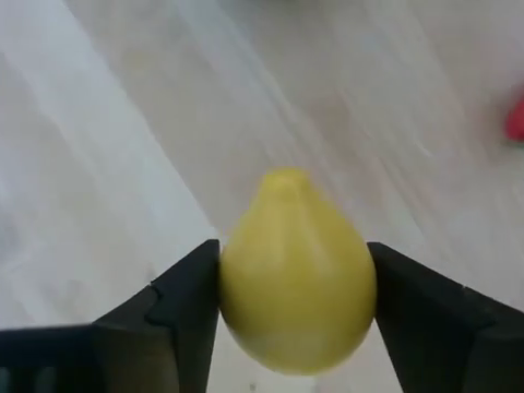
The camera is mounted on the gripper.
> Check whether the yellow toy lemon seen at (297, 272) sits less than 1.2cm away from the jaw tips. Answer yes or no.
no
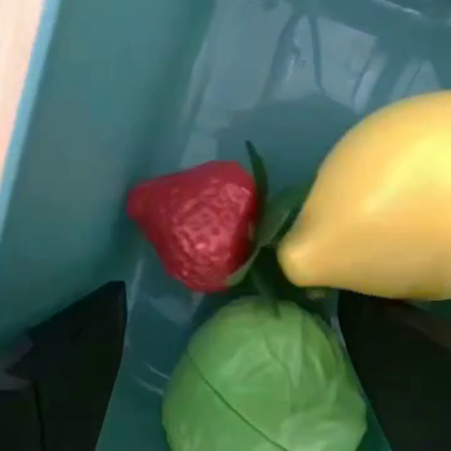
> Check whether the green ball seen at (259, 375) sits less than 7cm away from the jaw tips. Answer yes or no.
yes
